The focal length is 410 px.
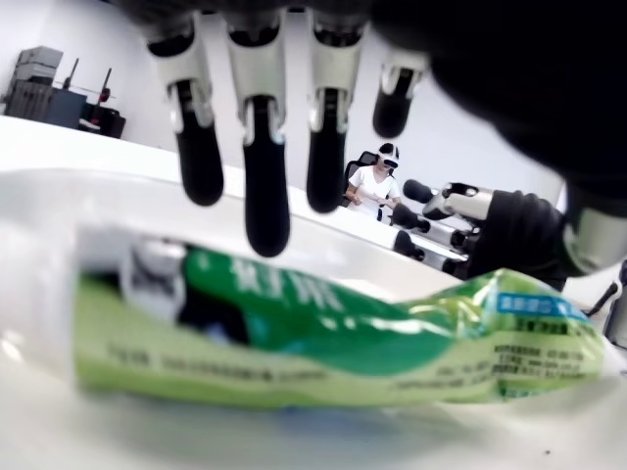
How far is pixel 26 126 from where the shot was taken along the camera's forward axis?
45.1cm

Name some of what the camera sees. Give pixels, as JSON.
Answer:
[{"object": "tube", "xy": [334, 334]}, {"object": "seated person", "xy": [377, 187]}]
